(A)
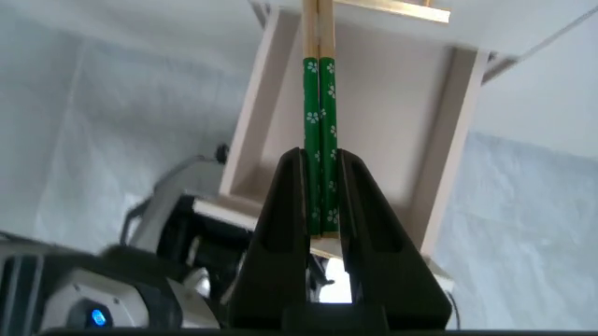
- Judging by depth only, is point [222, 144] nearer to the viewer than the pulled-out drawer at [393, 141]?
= nope
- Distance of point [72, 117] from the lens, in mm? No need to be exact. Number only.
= 1166
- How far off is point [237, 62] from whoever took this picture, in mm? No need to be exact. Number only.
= 815
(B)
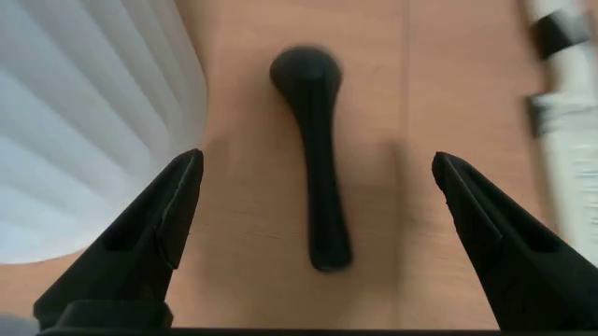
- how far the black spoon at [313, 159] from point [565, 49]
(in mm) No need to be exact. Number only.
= 235
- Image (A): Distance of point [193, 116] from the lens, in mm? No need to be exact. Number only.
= 1082
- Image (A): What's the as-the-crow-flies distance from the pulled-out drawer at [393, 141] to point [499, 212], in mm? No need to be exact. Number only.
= 546
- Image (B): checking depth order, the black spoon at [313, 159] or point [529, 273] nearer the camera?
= point [529, 273]
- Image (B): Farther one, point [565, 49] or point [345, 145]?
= point [565, 49]
